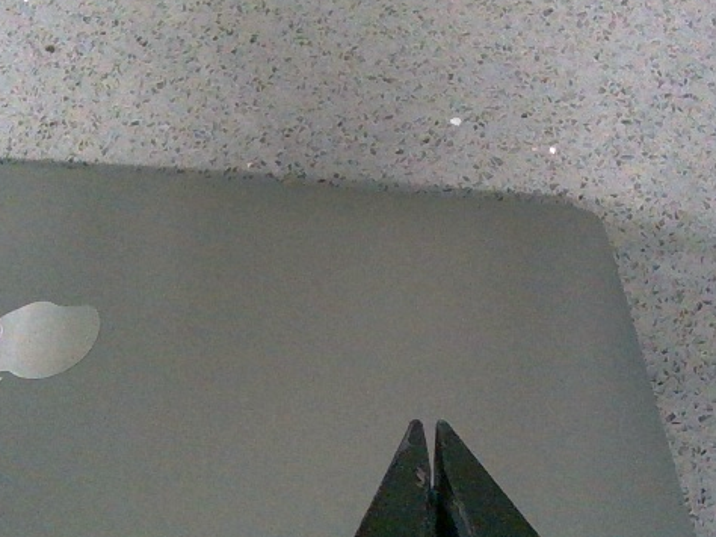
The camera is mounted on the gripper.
How much deeper does the spot at pixel (115,136) sit in the image than the spot at pixel (624,380)?
Answer: by 5.3 centimetres
From this vantage point, how far off is the spot at pixel (546,328)?
Answer: Somewhere near 21.0 centimetres.
depth check: the spot at pixel (467,50) beyond the spot at pixel (408,466)?
Answer: yes
dist the spot at pixel (162,509) to the spot at pixel (546,328)?
Answer: Straight line: 14.5 centimetres.
Give me the range from the camera to the spot at pixel (162,509).
Answer: Its depth is about 19.7 centimetres.
Let me know the depth of the spot at pixel (540,211).
Answer: It's about 22.4 centimetres away.
Checking: how far is the spot at pixel (408,466) from the spot at pixel (540,211)?
Answer: Estimated: 16.1 centimetres.
